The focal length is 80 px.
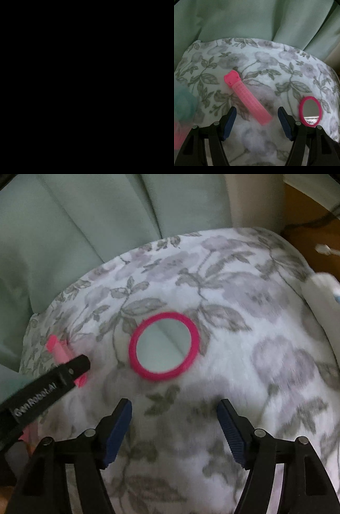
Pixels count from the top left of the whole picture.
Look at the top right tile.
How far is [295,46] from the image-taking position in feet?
0.682

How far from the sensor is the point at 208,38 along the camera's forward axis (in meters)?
0.215

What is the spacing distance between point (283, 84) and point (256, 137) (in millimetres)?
115

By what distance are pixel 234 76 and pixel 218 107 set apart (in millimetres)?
63

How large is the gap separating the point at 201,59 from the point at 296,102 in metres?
0.268

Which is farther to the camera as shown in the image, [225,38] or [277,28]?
[225,38]

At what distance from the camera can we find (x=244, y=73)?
16.3cm

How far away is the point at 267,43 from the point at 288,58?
0.075m

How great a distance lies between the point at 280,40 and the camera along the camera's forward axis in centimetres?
20.2

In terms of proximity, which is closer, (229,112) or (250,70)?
(229,112)

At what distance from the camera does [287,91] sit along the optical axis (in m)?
0.150

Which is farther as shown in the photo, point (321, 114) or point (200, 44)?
point (200, 44)

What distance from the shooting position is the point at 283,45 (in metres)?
0.213

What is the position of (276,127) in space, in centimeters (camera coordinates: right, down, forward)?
(3.3, 7.5, 11.4)

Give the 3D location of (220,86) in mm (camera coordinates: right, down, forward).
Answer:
(-72, 6, 145)

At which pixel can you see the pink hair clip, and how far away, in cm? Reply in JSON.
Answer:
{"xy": [247, 96], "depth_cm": 11.8}

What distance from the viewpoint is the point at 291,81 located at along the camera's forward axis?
0.163 meters

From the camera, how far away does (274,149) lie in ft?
0.305
